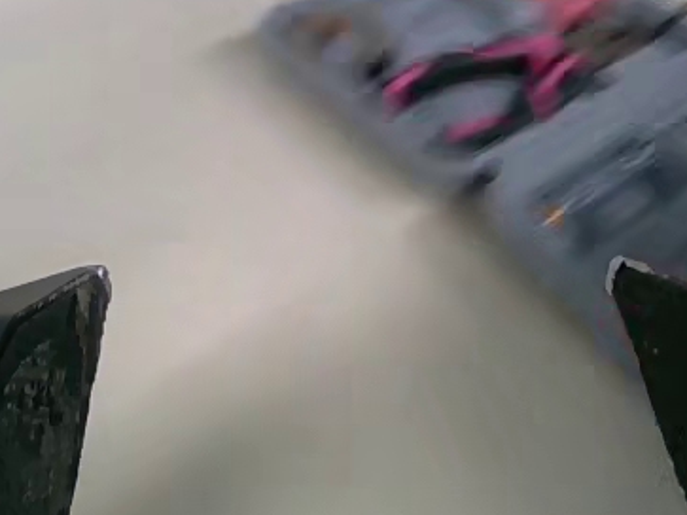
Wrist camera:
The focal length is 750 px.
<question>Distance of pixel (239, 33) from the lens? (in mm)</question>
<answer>That's 317 mm.</answer>
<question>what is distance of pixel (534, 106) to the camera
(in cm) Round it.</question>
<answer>Around 29 cm.</answer>
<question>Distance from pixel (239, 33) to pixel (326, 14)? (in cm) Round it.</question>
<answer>I'd say 4 cm.</answer>
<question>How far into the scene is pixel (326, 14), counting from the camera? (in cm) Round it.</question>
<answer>32 cm, roughly.</answer>
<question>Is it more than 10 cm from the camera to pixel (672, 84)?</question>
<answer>Yes</answer>
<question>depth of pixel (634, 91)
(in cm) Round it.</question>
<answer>It's 31 cm away.</answer>
